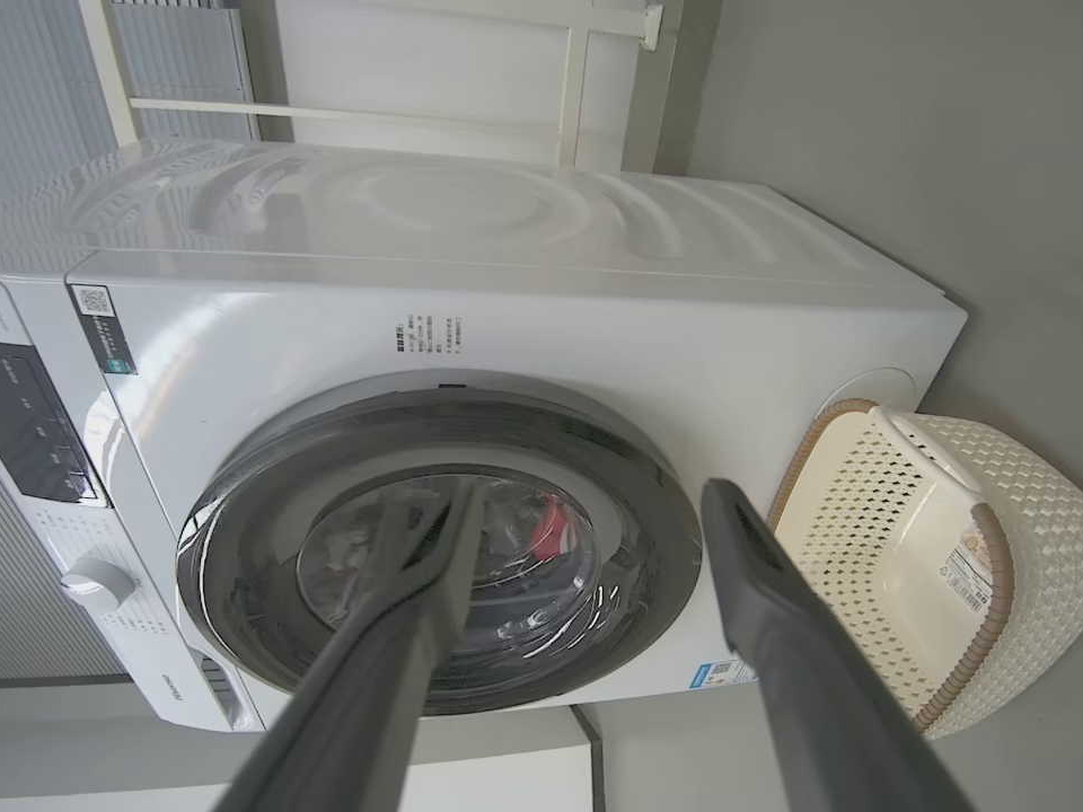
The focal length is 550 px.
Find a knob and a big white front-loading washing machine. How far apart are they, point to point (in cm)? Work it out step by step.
Knob: at (96, 584), depth ≈ 48.6 cm
Big white front-loading washing machine: at (262, 334), depth ≈ 38.3 cm
Gap in the image plane ≈ 30.4 cm
Depth gap = 48.6 − 38.3 = 10.3 cm
Total distance = √(gap in the image plane² + depth gap²) = √(30.4² + 10.3²) = 32.1 cm
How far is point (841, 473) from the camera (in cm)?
51.3
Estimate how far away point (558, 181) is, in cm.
69.2
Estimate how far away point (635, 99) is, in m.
1.123
